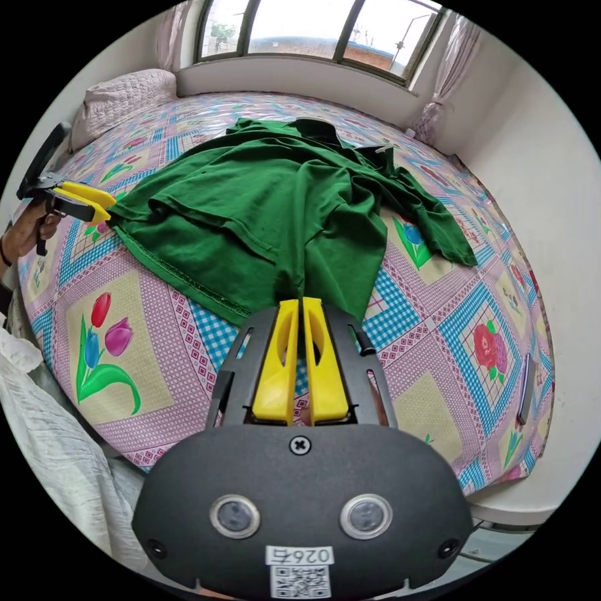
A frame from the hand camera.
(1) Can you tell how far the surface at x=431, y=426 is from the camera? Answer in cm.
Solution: Looks like 19.6 centimeters.
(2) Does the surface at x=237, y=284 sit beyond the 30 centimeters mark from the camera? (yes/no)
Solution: No.
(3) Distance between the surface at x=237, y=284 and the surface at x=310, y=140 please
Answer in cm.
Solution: Roughly 46.7 centimeters in a straight line.
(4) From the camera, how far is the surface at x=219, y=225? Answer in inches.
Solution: Approximately 10.0 inches.
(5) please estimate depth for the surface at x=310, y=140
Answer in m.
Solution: Around 0.407 meters.
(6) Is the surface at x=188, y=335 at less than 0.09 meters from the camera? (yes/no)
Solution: No.
